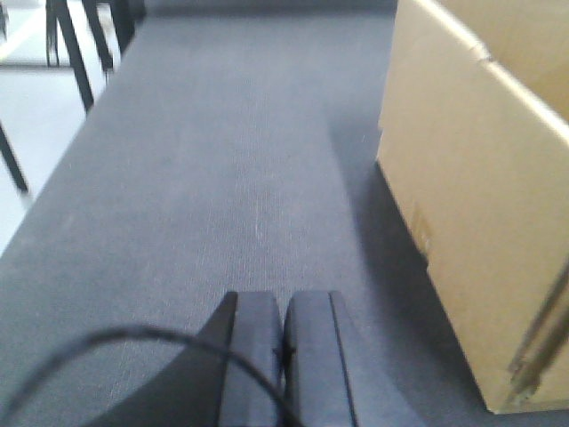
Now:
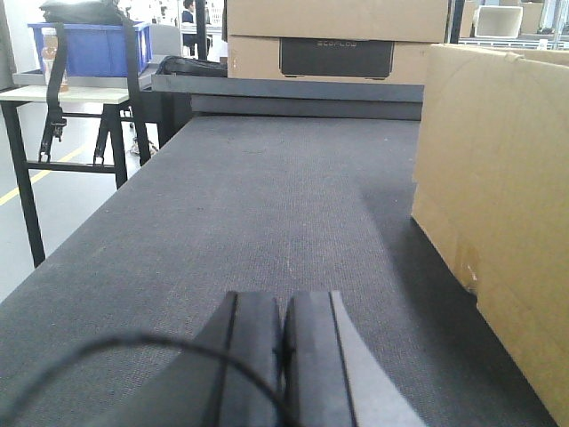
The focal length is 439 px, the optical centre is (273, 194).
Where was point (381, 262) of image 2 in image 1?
[344, 220]
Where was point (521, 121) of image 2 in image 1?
[480, 129]
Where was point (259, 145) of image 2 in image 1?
[223, 61]
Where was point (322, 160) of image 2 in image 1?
[290, 82]
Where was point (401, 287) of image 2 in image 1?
[361, 250]
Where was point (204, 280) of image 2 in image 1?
[176, 254]
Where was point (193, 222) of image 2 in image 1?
[160, 178]
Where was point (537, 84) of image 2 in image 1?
[498, 103]
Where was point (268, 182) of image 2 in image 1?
[235, 118]
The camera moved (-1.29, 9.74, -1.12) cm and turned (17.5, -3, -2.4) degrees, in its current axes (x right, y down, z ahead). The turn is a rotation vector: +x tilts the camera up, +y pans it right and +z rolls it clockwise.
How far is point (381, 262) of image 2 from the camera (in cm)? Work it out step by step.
Same point in image 1: (344, 220)
Lens distortion: small
Corrected for the turn = (344, 220) rotated by (-17.5, 3, 2.4) degrees = (370, 366)
Disparity in y = 366 − 262 = 104 px
Pixels from centre = 366 − 194 = 172 px
Depth = (focal length × move down − pixels from centre × move ahead) ÷ disparity = (439 × 9.74 − 172 × (-1.12)) ÷ 104 = (4275.86 − (-192.64)) ÷ 104 = 4468.5 ÷ 104 = 43.0 cm
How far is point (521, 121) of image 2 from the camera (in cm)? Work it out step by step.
Same point in image 1: (480, 129)
Lens distortion: small
Corrected for the turn = (480, 129) rotated by (-17.5, 3, 2.4) degrees = (510, 274)
Disparity in y = 274 − 121 = 153 px
Pixels from centre = 274 − 194 = 80 px
Depth = (focal length × move down − pixels from centre × move ahead) ÷ disparity = (439 × 9.74 − 80 × (-1.12)) ÷ 153 = (4275.86 − (-89.6)) ÷ 153 = 4365.46 ÷ 153 = 28.5 cm
